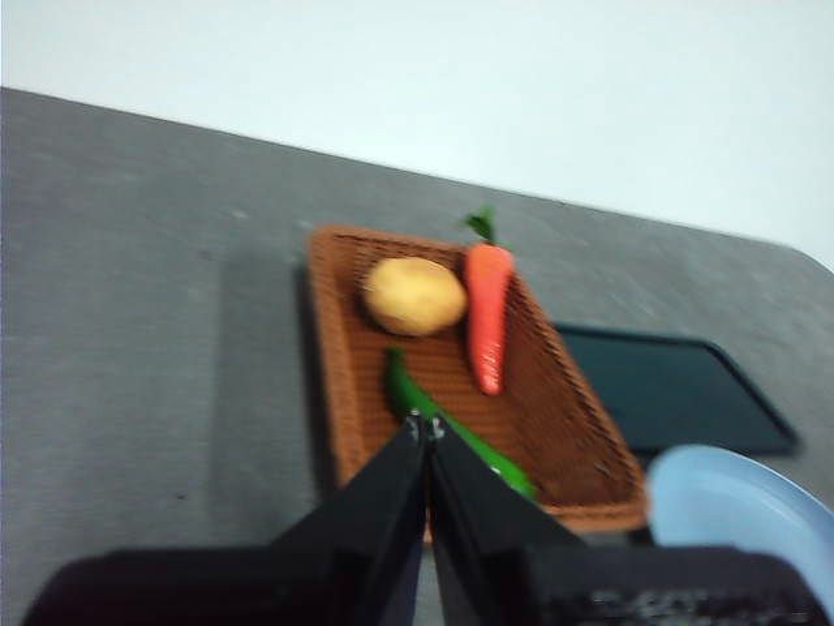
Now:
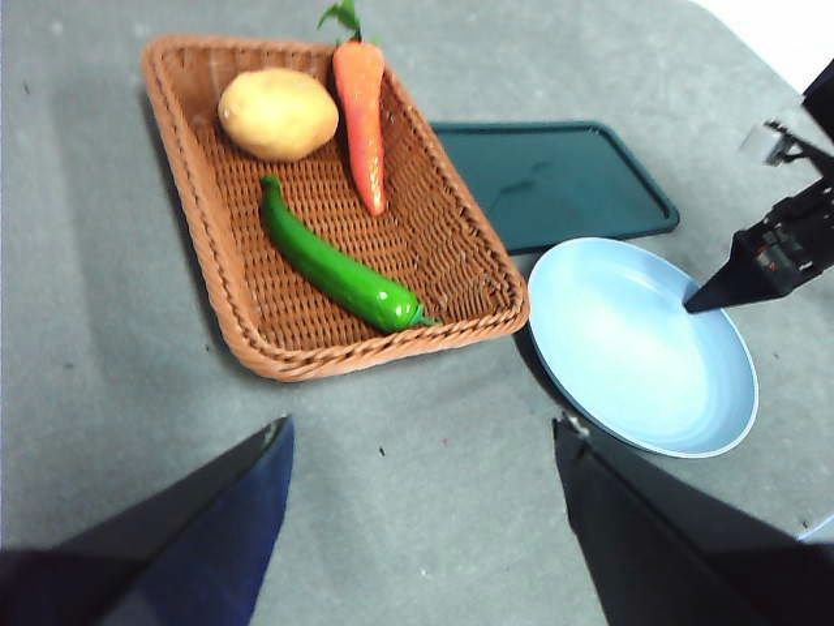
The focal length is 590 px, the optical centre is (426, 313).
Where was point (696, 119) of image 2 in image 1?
[811, 351]
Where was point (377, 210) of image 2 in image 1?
[492, 390]
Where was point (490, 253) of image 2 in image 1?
[609, 444]
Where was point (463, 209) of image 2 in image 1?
[582, 398]
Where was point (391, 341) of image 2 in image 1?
hidden
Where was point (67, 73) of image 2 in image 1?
[237, 248]
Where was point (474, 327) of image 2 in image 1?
[588, 514]
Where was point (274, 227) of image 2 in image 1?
[394, 391]
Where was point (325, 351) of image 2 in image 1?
hidden
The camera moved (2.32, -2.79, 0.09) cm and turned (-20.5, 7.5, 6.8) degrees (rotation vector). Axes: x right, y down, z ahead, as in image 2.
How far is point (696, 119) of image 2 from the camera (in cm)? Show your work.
Match in image 1: (811, 351)
Lens distortion: small
Without the rotation = (811, 351) rotated by (20.5, -7.5, -6.8) degrees = (715, 98)
Shift in y = 98 - 119 = -21 px
Pixels from centre = 98 - 313 = -215 px
Depth = (focal length * move down - pixels from centre * move ahead) / shift = (590 * (-2.79) - (-215) * 0.09) / (-21) = (-1646.1 - (-19.35)) / (-21) = -1626.75 / (-21) = 77.5 cm
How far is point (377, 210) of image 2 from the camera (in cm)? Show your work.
Match in image 1: (492, 390)
Lens distortion: small
Without the rotation = (492, 390) rotated by (20.5, -7.5, -6.8) degrees = (410, 173)
Shift in y = 173 - 210 = -37 px
Pixels from centre = 173 - 313 = -140 px
Depth = (focal length * move down - pixels from centre * move ahead) / shift = (590 * (-2.79) - (-140) * 0.09) / (-37) = (-1646.1 - (-12.6)) / (-37) = -1633.5 / (-37) = 44.1 cm
